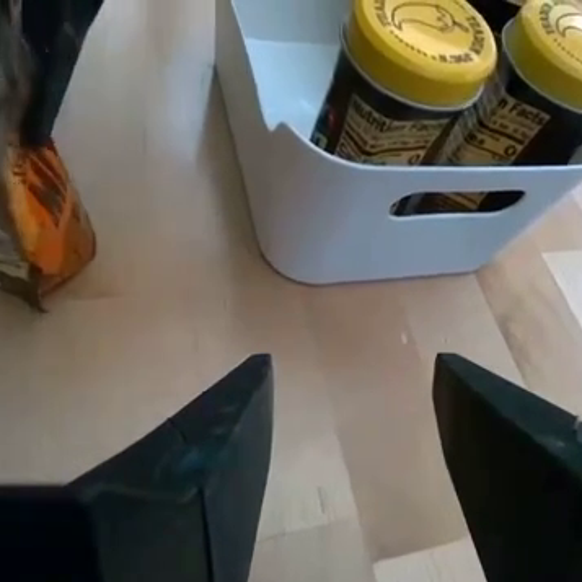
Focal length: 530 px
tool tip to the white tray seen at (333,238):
0.103 meters
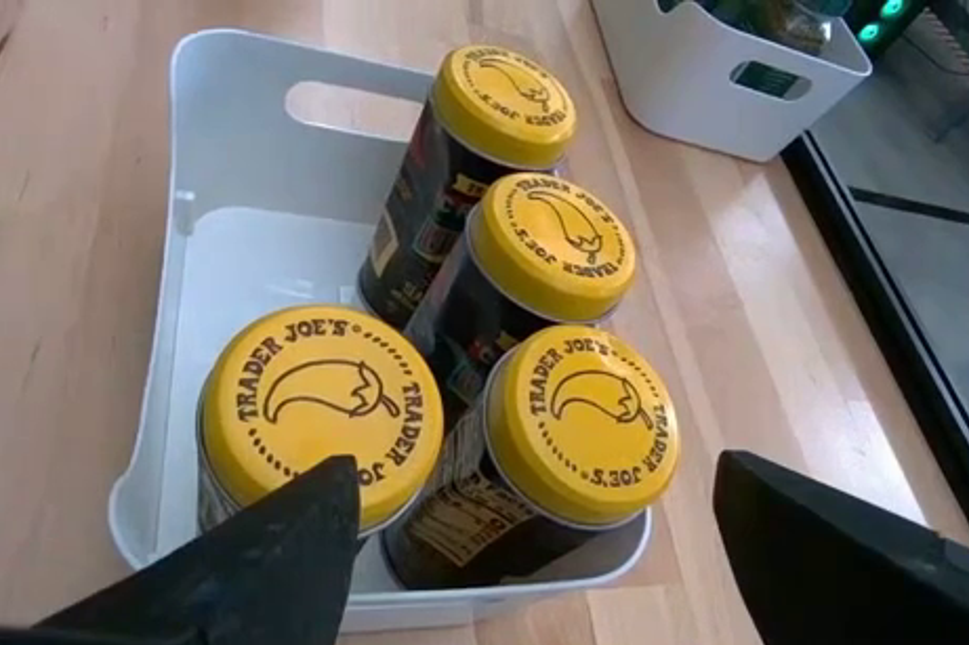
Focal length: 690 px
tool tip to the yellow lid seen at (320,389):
0.053 meters
